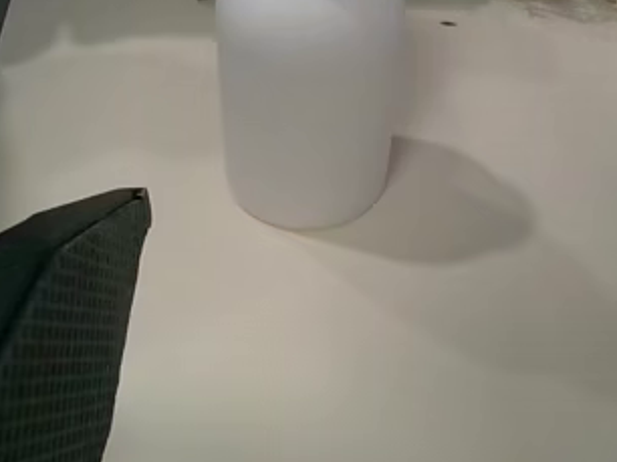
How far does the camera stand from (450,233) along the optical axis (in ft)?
1.221

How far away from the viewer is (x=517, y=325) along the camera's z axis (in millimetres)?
339

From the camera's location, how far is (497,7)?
50.0cm

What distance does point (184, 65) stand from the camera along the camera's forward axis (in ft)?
1.475

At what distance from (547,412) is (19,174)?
0.267 m

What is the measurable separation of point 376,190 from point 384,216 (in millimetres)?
15

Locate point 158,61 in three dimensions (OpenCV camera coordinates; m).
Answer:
(-0.085, -0.097, 0.452)

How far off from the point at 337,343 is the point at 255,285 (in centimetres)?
4.6

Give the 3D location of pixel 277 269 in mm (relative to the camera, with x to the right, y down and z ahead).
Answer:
(-13, 16, 359)

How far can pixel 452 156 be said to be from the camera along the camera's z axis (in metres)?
0.404

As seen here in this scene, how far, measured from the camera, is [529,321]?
0.340 m

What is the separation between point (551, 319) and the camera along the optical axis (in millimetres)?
341

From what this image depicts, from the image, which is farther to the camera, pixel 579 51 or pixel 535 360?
pixel 579 51

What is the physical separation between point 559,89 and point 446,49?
0.071 metres

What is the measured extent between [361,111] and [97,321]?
0.812ft

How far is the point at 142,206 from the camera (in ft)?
0.332

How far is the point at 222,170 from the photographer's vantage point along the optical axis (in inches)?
15.65

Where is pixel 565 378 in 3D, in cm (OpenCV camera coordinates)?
(10.3, 5.9, 32.1)

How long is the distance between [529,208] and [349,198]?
0.091 m
